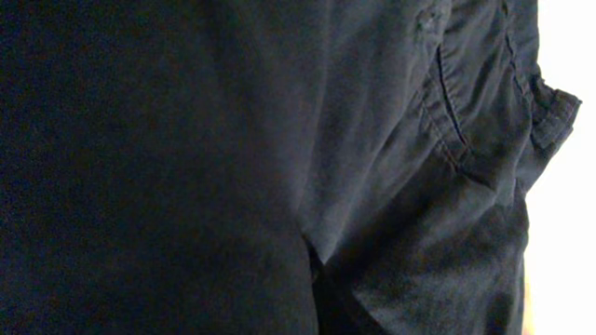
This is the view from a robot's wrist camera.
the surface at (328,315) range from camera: 0.061 metres
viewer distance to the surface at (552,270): 0.455 metres
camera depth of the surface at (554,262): 0.444 metres
